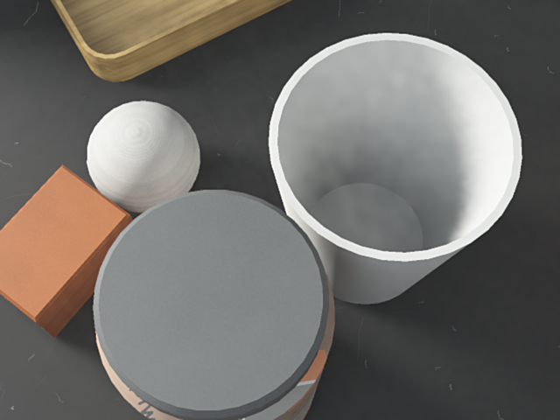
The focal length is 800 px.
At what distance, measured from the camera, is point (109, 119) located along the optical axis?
14.12 inches

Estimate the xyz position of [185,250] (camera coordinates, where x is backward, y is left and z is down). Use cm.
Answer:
(-24.5, 2.9, 1.3)

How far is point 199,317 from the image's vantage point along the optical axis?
238mm

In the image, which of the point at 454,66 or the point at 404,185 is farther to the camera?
the point at 404,185

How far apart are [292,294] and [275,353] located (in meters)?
0.019

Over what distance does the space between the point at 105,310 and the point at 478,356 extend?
198 millimetres

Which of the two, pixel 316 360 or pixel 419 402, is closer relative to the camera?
pixel 316 360

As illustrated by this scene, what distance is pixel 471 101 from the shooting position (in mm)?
309

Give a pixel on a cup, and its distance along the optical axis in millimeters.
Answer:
(392, 159), 372 millimeters

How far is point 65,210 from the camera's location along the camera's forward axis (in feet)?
1.170

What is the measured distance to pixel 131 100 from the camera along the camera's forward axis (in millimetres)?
416

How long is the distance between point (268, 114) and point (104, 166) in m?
0.098

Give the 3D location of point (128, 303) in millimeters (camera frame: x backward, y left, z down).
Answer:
(-239, 45, 28)

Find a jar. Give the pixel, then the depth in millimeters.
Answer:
(214, 311), 238 millimeters

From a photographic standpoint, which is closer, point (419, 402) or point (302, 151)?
point (302, 151)

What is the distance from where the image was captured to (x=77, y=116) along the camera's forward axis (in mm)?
412

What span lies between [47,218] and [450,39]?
231mm

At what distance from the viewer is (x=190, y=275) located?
242 mm

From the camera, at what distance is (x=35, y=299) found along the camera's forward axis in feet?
1.120
